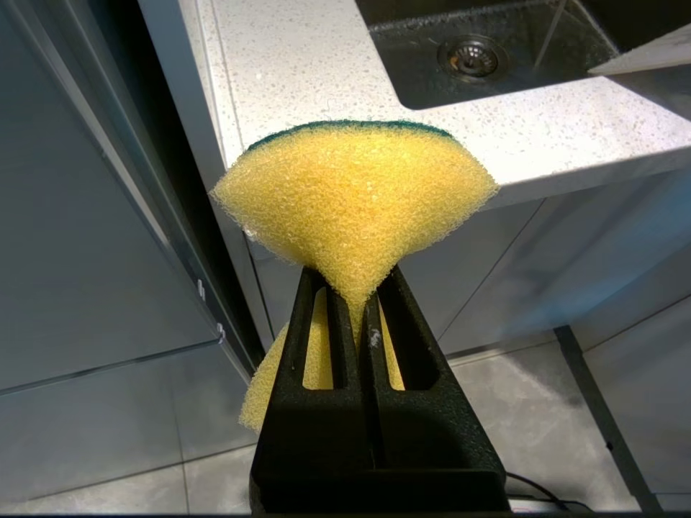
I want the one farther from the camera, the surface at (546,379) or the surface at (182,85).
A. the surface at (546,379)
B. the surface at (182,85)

A

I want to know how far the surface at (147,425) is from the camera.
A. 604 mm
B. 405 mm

A

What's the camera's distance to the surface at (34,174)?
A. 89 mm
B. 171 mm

B

